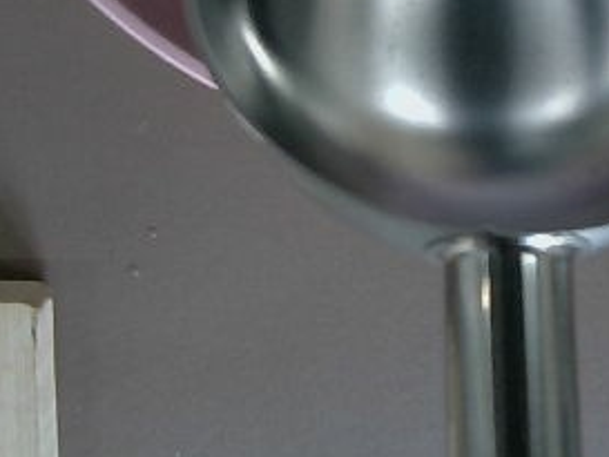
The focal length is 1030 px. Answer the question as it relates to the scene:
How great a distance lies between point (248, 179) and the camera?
29.5 cm

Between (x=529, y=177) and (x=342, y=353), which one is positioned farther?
(x=342, y=353)

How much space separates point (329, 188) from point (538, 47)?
2.9 cm

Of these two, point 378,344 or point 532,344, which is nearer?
point 532,344

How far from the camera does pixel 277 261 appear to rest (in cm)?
30.4

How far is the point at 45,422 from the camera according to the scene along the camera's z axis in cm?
30.9

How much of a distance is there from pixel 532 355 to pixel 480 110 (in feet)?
0.085

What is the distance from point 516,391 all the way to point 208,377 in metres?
0.220

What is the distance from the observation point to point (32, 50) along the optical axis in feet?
0.931

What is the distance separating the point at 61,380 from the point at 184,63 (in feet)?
0.503

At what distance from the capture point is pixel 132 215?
0.981 feet

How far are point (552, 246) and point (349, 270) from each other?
198 millimetres

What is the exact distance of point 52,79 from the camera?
28.6 centimetres

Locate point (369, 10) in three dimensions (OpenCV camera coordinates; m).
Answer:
(0.007, -0.024, 0.110)

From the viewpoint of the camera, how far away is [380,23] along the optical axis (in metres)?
0.109

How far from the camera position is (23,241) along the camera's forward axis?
302 millimetres

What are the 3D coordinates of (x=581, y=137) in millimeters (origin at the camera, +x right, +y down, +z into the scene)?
(29, -10, 106)

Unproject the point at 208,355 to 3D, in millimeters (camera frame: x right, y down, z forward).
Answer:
(-28, 37, 313)

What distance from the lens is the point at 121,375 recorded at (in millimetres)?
316

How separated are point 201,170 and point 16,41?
6.0 centimetres
